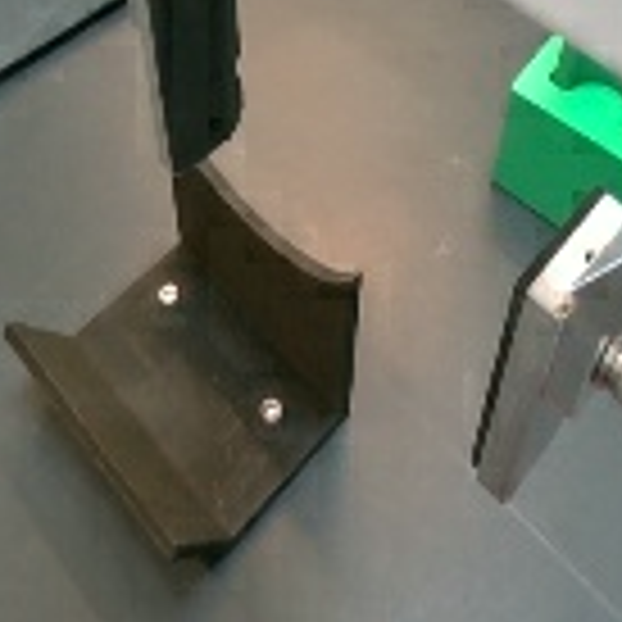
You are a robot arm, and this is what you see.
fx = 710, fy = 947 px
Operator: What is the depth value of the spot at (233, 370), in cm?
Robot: 35 centimeters
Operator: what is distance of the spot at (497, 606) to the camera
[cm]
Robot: 30 centimeters
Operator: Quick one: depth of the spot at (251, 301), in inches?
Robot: 14 inches
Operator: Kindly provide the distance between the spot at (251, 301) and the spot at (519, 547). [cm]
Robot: 15 centimeters
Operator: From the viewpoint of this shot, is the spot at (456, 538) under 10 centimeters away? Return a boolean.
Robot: False
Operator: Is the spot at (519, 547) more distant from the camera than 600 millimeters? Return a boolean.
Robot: False
